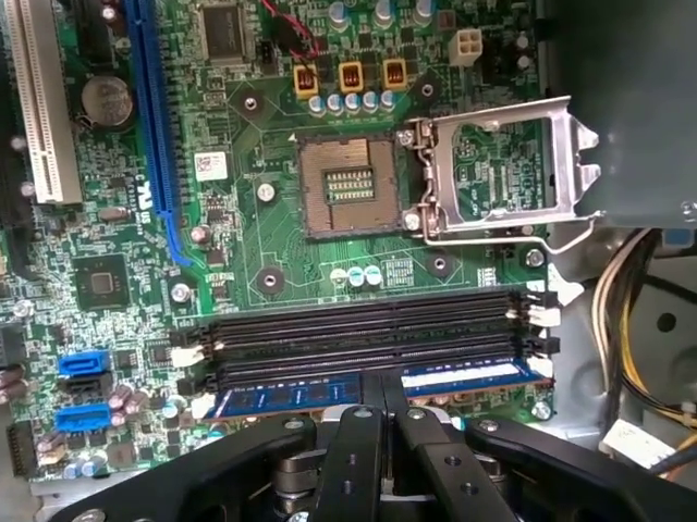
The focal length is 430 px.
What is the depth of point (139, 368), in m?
0.19
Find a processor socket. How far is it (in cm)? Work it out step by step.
Position in the image: (349, 186)
Endpoints: (345, 138), (353, 234)
Apparent span = sqrt((353 - 345)^2 + (234 - 138)^2) = 96 px
Physical span: about 4.1 cm
Distance from the camera = focal length * physical span / apparent span = 430 * 4.1 / 96 = 18.4 cm
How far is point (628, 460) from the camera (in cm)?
18.7
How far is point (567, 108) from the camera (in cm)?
18.0
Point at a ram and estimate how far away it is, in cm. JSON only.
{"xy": [294, 394], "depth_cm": 17.6}
